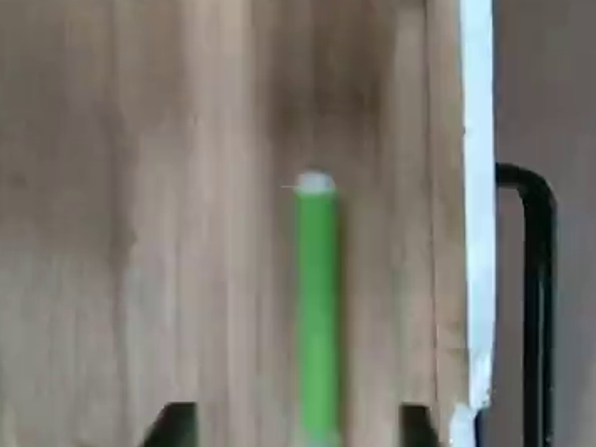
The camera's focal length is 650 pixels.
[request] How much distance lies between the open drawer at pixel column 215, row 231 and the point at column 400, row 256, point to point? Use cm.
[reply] It's about 6.7 cm.
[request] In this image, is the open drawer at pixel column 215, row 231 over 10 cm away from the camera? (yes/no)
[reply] Yes.
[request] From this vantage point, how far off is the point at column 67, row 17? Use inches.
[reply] That's 8.5 in.
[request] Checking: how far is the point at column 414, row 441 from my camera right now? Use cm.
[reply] It's about 12.8 cm away.
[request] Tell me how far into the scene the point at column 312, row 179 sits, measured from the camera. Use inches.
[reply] The depth is 8.8 in.
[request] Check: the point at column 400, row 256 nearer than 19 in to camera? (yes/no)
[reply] Yes.
